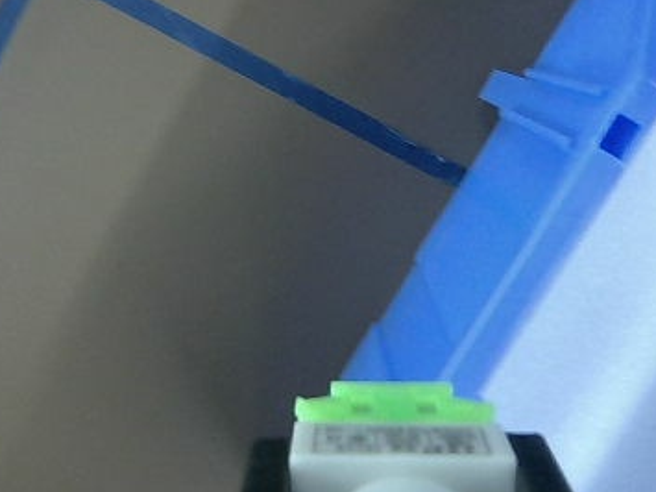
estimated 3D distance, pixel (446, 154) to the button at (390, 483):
0.229 metres.
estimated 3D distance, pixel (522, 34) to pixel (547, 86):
0.060 metres.
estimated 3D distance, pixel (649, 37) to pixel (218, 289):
0.214 metres.
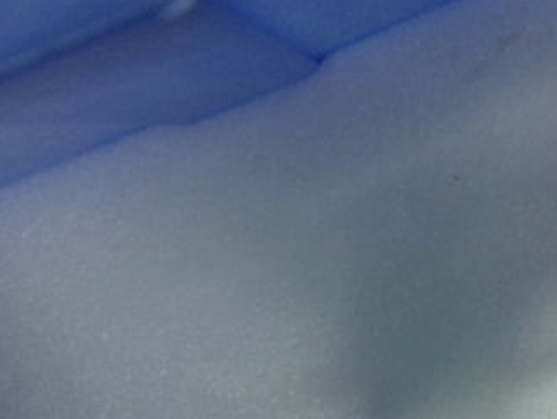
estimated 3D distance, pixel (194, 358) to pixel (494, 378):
0.085 metres.
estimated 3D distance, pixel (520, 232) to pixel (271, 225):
0.068 metres.
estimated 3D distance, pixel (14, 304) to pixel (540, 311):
0.147 metres.
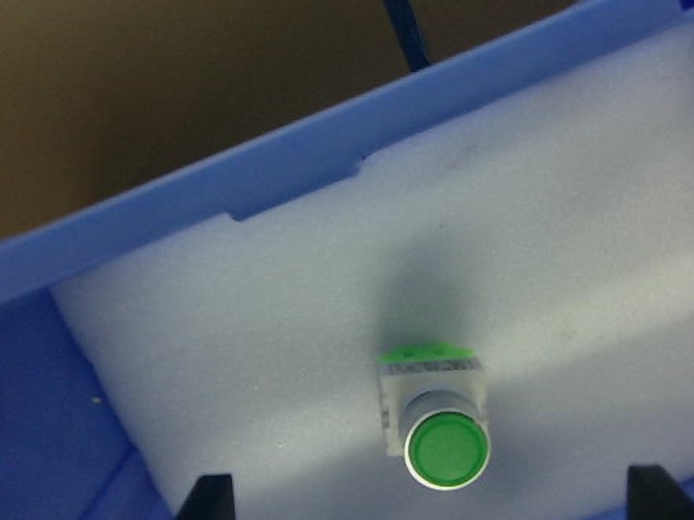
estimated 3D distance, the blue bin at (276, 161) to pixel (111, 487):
0.192 metres.
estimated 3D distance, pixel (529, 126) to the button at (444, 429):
0.133 metres.
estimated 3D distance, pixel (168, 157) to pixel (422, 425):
0.159 metres.
